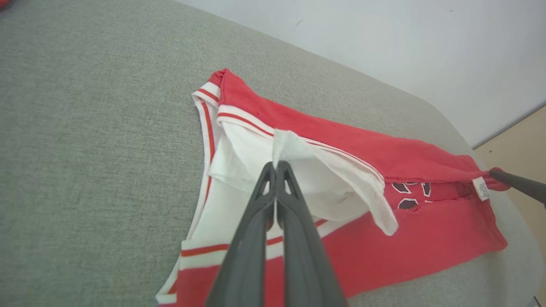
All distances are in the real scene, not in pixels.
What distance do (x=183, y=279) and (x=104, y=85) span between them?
0.504ft

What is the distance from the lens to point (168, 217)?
0.13 metres

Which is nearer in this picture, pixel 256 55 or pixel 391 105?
pixel 256 55

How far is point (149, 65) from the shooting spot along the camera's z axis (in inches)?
7.17

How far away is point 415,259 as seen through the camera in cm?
20.3

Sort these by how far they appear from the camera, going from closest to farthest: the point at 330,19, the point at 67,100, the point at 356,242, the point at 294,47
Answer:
1. the point at 67,100
2. the point at 356,242
3. the point at 294,47
4. the point at 330,19

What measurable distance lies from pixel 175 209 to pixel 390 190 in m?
0.22

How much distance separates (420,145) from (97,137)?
349mm

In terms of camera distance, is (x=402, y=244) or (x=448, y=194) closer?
(x=402, y=244)

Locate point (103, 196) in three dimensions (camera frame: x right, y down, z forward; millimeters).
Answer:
(-102, 21, 120)

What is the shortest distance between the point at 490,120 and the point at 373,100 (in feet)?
3.39

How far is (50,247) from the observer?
0.333 feet

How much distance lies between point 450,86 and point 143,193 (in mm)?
995

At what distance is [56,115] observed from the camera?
0.13m

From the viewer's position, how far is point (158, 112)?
0.16 meters

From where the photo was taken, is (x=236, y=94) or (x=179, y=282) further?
(x=236, y=94)

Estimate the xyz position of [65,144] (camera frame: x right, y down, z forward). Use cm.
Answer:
(-13.1, -1.1, 12.4)

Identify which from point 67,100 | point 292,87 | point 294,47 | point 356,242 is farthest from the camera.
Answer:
point 294,47

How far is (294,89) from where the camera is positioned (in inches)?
10.22

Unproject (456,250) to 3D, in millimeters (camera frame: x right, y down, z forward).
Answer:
(221, 107, 238)

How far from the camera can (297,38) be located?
53.3 centimetres

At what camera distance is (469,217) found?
0.27 m

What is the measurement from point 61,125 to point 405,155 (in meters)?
0.33
